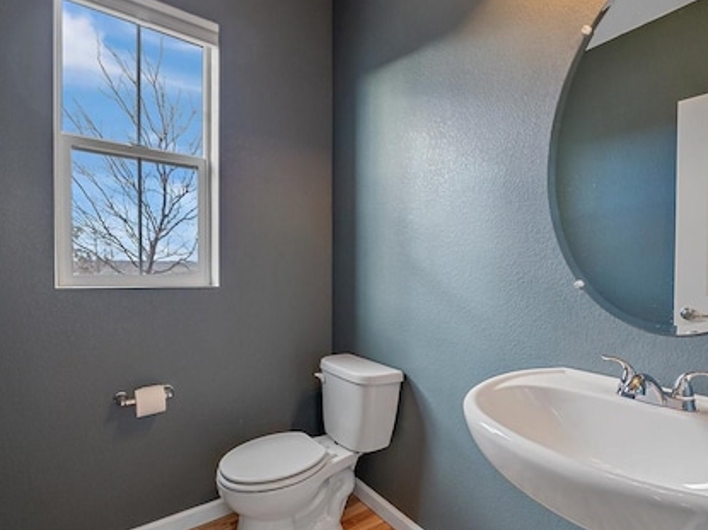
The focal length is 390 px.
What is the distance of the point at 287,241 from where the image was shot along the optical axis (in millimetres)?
1924

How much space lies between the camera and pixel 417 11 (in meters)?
1.57

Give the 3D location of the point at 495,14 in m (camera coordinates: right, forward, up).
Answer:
(0.46, 1.26, 0.80)

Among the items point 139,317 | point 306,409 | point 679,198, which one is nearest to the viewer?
point 679,198

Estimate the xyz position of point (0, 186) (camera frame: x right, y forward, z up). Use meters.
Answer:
(-1.14, 1.40, 0.25)

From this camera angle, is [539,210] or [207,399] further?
[207,399]

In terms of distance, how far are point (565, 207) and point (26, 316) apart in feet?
5.87

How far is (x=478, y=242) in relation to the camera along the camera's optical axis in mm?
1275

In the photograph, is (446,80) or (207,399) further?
(207,399)

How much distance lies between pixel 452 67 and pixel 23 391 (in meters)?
1.88

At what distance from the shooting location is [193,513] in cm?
167

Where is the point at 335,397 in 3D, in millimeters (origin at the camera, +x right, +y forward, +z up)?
(-71, 1681, -597)

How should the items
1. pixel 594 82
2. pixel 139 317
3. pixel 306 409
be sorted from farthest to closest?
1. pixel 306 409
2. pixel 139 317
3. pixel 594 82

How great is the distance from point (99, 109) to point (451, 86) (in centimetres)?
135

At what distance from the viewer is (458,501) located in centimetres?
131

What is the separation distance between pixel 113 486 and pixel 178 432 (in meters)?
0.28

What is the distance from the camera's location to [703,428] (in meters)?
0.67

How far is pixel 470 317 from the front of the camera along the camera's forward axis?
1298mm

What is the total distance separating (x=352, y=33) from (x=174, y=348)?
1.66 m

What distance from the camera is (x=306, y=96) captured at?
200 centimetres

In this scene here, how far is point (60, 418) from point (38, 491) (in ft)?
0.85

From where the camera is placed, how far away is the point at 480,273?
1265 millimetres

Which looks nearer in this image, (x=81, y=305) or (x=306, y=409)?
(x=81, y=305)
